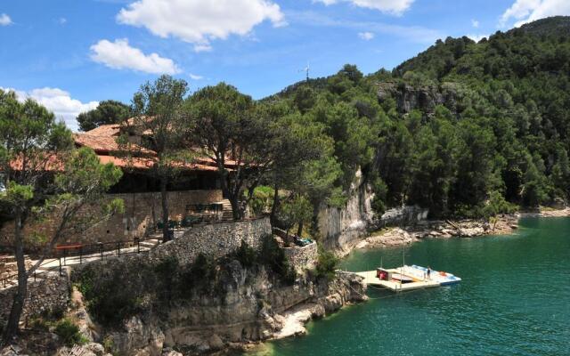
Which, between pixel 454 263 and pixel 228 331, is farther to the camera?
pixel 454 263

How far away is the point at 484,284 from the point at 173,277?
3228 centimetres

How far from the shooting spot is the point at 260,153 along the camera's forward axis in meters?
34.3

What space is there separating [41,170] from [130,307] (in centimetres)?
898

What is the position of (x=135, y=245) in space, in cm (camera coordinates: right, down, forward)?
(-1000, 451, 2964)

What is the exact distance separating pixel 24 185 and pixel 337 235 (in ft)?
138

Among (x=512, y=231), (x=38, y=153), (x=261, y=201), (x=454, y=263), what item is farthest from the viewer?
(x=512, y=231)

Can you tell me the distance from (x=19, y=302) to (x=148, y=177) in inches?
583

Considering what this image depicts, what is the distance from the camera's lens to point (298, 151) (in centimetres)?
3438

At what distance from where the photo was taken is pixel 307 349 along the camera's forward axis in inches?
1142

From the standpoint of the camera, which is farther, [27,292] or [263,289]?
[263,289]

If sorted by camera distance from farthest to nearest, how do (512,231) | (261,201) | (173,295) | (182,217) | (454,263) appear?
(512,231) > (454,263) > (261,201) > (182,217) > (173,295)

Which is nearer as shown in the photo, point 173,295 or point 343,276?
point 173,295

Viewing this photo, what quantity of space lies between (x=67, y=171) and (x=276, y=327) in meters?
17.5

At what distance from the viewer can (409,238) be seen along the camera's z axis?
6794 centimetres

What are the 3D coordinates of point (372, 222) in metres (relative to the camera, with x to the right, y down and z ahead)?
(13.69, 7.02, 69.00)

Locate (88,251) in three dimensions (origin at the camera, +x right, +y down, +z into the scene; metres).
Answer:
(-12.19, 4.56, 27.45)

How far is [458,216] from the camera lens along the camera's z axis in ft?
262

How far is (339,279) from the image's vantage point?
38344mm

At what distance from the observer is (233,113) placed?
31375 mm

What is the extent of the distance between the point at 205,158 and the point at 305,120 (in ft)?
52.4

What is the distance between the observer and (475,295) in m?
41.4

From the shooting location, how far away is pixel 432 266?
5234 centimetres
